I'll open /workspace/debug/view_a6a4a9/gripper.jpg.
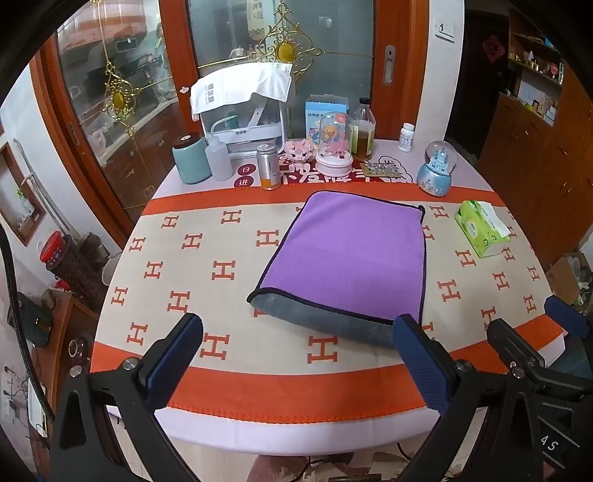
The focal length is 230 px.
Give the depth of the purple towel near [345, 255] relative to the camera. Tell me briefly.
Looks like 43.2 centimeters.

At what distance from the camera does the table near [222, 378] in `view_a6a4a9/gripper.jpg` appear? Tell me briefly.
I'd say 30.5 centimeters.

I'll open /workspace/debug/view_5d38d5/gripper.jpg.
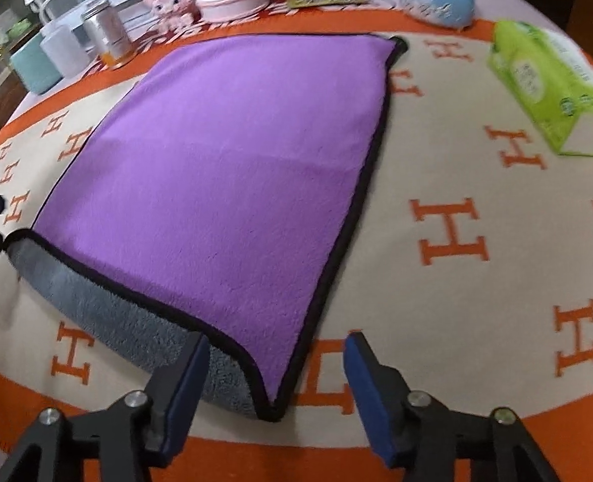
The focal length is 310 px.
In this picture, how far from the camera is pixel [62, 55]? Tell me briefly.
About 36.2 centimeters from the camera.

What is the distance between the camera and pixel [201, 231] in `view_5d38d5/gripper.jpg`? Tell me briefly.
Approximately 19.5 centimeters.

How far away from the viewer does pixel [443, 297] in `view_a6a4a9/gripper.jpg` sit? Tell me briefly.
Around 36.6 centimeters.

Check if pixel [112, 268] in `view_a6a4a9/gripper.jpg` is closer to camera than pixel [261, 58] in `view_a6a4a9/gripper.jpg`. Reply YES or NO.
NO

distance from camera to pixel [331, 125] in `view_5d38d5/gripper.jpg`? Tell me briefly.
The depth is 21.9 centimeters.

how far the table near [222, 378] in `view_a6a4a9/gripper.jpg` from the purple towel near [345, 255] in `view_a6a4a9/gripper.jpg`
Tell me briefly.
About 31.0 centimeters apart.

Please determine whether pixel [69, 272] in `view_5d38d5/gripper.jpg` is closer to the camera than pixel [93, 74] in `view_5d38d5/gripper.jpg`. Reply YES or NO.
YES

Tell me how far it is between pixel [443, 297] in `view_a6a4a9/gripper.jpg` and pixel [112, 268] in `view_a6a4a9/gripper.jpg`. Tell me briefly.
approx 171.9 centimeters

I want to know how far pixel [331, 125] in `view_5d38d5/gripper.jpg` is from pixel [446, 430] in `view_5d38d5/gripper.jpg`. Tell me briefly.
Best guess: 20.6 centimeters.

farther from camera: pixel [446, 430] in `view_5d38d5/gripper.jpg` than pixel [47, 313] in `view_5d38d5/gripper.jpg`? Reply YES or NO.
NO

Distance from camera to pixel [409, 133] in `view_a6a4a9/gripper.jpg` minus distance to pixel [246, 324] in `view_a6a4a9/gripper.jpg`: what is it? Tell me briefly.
About 28.3 centimeters.

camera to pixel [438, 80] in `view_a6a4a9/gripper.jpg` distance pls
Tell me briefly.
That's 54.4 centimeters.

